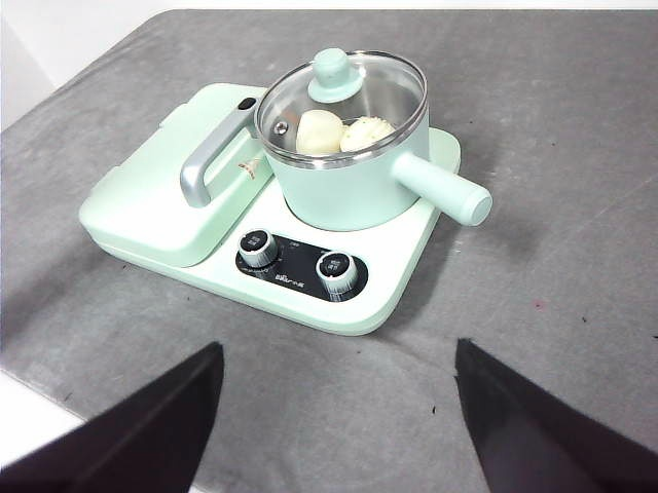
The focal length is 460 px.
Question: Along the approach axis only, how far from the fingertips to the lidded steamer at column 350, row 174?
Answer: ~270 mm

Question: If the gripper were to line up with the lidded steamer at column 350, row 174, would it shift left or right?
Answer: right

